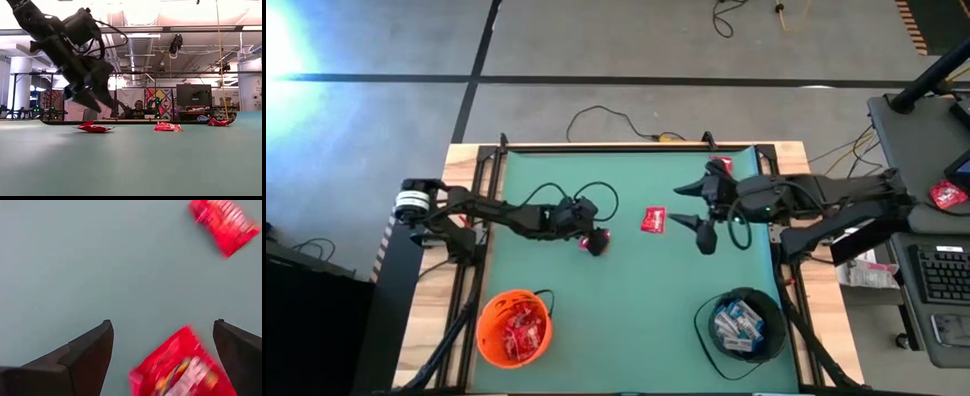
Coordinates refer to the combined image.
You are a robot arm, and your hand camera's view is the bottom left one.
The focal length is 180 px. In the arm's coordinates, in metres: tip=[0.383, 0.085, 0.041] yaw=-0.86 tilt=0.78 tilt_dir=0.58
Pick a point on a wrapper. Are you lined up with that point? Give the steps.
Wrapper: pixel (183, 371)
Spot straight below the gripper: (152, 343)
Error right in the image ≈ 0.022 m
Error up in the image ≈ -0.022 m
Image right, in the arm's axes = (cos(yaw), sin(yaw)) = (cos(-0.86), sin(-0.86)) = (0.652, -0.758)
Image up, in the arm's axes = (-sin(yaw), cos(yaw)) = (0.758, 0.652)
Move = error right × image right + error up × image up = 0.022 × (0.652, -0.758) + (-0.022) × (0.758, 0.652) = (-0.002, -0.031) m
Goal = tip + move = (0.383, 0.085) + (-0.002, -0.031) = (0.381, 0.054) m
Length of the move = √((-0.002)² + (-0.031)²) = 0.031 m
Lined up (within 0.02 m)? 0.031 ≥ 0.02, so no
